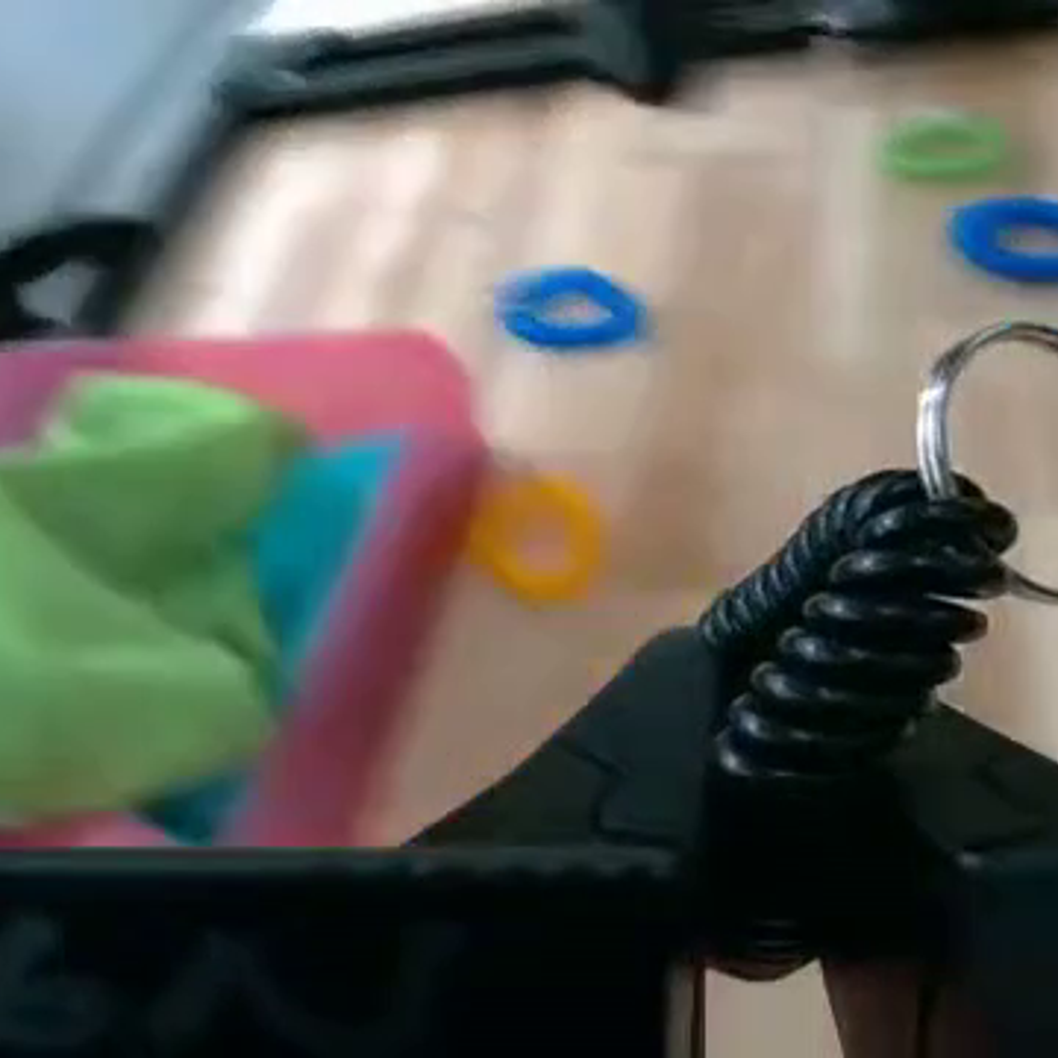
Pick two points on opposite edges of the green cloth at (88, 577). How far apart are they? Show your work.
True size: about 10.3 cm
Opposite edges: (25, 451), (193, 784)
Apparent size = sqrt((193 - 25)^2 + (784 - 451)^2) = 373 px
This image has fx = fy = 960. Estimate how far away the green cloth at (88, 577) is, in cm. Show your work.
Depth = focal length * true size / apparent size = 960 * 10.3 / 373 = 26.5 cm
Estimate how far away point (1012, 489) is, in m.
0.304
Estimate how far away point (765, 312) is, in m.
0.372
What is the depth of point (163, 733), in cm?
25.1
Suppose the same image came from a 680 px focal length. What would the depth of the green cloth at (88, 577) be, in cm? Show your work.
Depth = focal length * true size / apparent size = 680 * 10.3 / 373 = 18.8 cm
